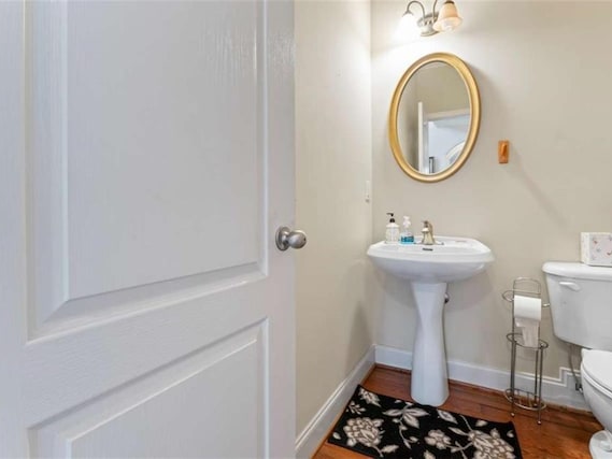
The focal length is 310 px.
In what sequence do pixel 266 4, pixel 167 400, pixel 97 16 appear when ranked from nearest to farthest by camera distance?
1. pixel 97 16
2. pixel 167 400
3. pixel 266 4

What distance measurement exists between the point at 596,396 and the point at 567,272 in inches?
21.1

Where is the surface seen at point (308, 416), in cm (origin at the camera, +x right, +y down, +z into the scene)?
(1, 74, 123)

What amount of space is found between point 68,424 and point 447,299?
1.71 metres

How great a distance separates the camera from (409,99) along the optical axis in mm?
1808

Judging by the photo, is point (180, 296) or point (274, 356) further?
point (274, 356)

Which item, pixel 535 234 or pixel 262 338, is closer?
pixel 262 338

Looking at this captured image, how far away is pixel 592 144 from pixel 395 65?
3.53 feet

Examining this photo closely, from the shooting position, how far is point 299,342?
118cm

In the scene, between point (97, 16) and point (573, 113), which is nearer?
point (97, 16)

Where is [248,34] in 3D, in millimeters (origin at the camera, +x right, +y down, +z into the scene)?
(-116, -400, 650)

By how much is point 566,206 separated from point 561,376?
83cm

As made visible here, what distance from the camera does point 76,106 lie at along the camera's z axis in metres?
0.40

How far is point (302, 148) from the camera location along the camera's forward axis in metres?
1.22

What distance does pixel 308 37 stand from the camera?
4.04 feet

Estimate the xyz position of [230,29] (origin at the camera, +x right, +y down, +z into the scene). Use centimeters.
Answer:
(-14, -38, 61)

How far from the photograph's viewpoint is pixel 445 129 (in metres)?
1.72

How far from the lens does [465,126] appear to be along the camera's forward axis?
5.46ft

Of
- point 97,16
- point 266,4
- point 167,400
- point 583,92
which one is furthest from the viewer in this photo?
point 583,92

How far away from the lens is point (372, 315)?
6.35 feet

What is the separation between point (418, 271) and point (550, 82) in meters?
1.15

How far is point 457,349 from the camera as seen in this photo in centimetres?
173

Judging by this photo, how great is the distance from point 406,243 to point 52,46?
1556 mm
